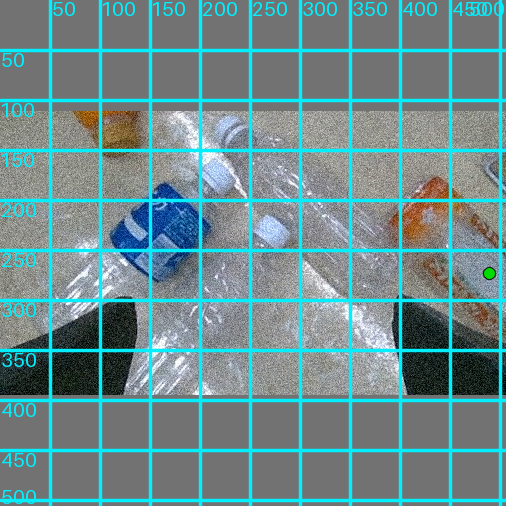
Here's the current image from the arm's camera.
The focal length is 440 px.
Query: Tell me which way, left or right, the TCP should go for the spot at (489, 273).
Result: right
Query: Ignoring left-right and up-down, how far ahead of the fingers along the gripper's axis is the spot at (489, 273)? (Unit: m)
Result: 0.123 m
